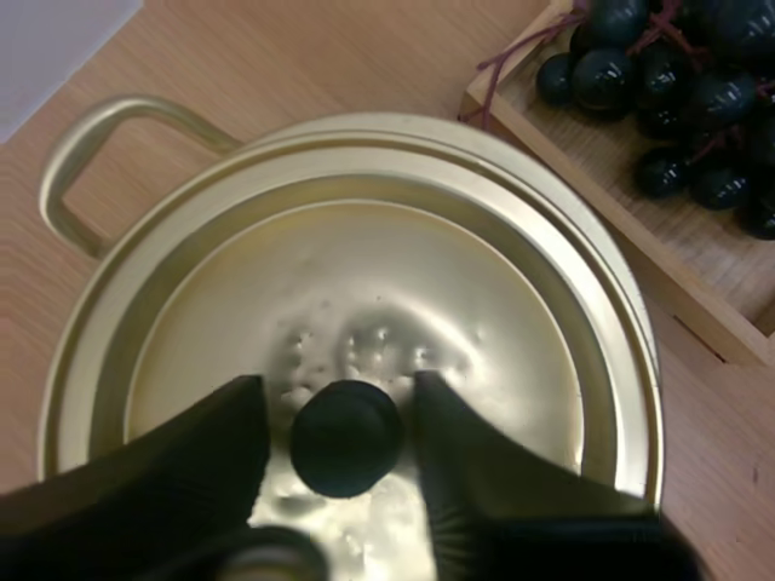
**Question:** Please check if the black knob seen at [348, 430]'s width goes beyond 4 centimeters. (yes/no)
**Answer:** no

